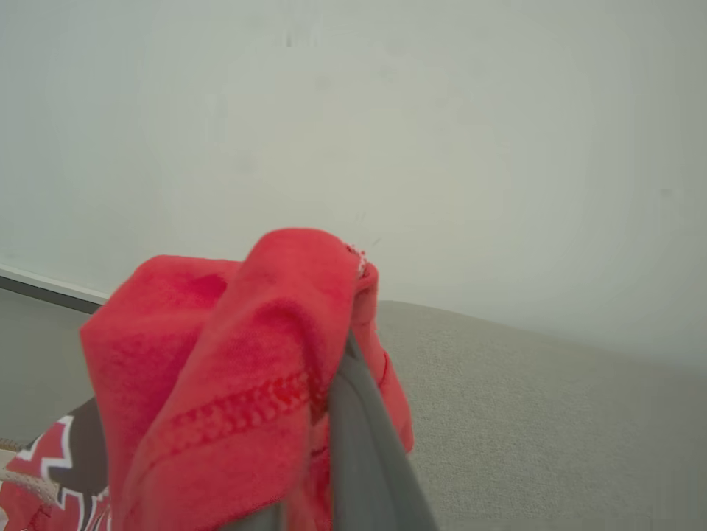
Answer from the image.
Input: Does pixel x=651, y=52 appear closer to the camera than pixel x=183, y=228 in this picture?
A: Yes B: No
Output: A
Input: What distance is there between pixel x=500, y=177 and pixel x=57, y=287?
A: 0.47 m B: 0.85 m C: 1.53 m
Output: B
Input: What is the depth value of pixel x=686, y=106?
A: 0.24 m B: 0.45 m C: 0.85 m
Output: B
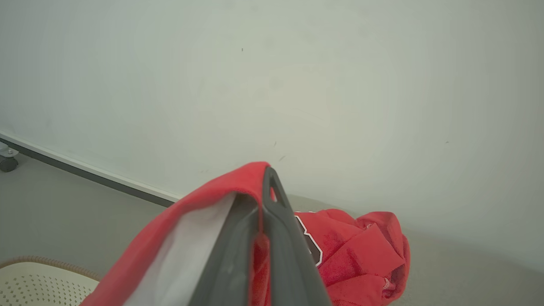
Input: Does pixel x=352, y=131 appear closer to the camera than pixel x=311, y=6 in this picture?
A: No B: Yes
Output: A
Input: What distance is there between pixel x=325, y=49 and pixel x=300, y=72?
A: 0.04 m B: 0.07 m
Output: B
Input: What is the depth value of pixel x=325, y=49?
A: 0.96 m B: 0.49 m
Output: B
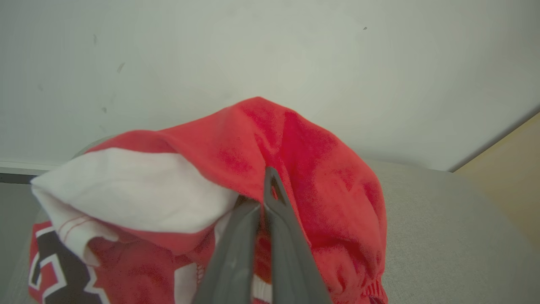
Input: Does pixel x=383, y=73 appear closer to the camera than pixel x=379, y=153 in this picture?
A: Yes B: No
Output: A
Input: What distance is there between pixel x=491, y=74 and pixel x=379, y=153?
A: 0.42 m B: 0.27 m C: 0.17 m
Output: B
Input: What is the depth value of pixel x=61, y=155?
A: 0.40 m B: 0.18 m
Output: A
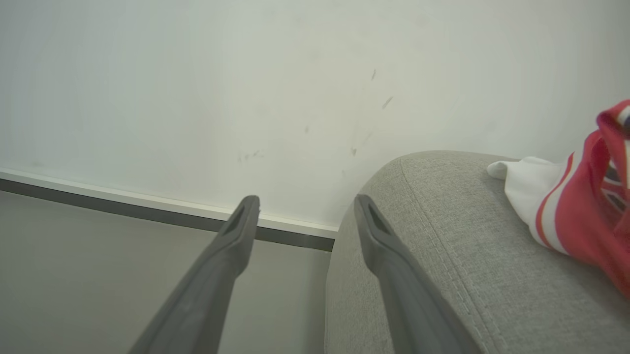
Input: Does the dark baseboard at pixel x=145, y=211 appear closer to the camera than the grey seat at pixel x=442, y=246 in this picture?
A: Yes B: No
Output: B
Input: What distance is there between the grey seat at pixel x=442, y=246 and the dark baseboard at pixel x=145, y=211?
A: 1.48 m B: 0.58 m C: 0.93 m D: 2.36 m
Output: B
Input: What is the depth value of pixel x=295, y=167?
A: 0.44 m B: 0.23 m
Output: A
